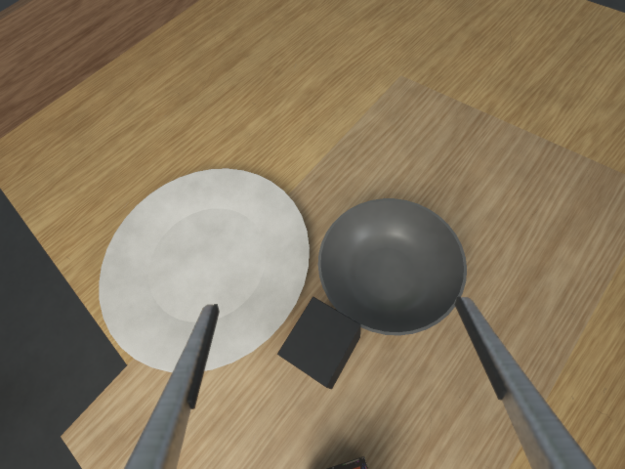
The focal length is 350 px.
the box seen at (321, 342) further than 20cm from cam
A. Yes B. No
A
Out of the plate seen at (202, 263) and the spot at (235, 81), which is closer in?
A. the plate seen at (202, 263) B. the spot at (235, 81)
A
From where this photo was taken, how far away is the bowl seen at (392, 266)?
A. 21cm B. 40cm C. 79cm
B
depth from camera for the spot at (375, 206)
A. 40cm B. 24cm
A
